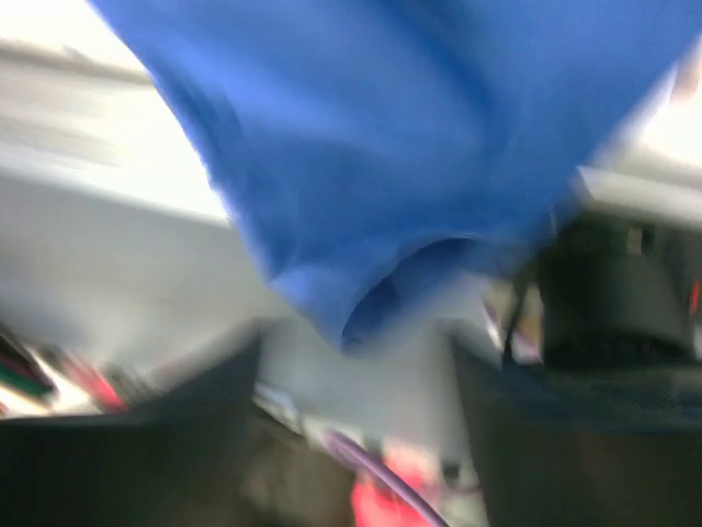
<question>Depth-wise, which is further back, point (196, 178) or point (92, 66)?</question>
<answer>Point (196, 178)</answer>
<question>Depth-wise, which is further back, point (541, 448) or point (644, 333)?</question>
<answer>Point (644, 333)</answer>
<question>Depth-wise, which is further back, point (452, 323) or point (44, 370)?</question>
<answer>Point (44, 370)</answer>
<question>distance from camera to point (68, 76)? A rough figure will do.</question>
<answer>9 inches</answer>
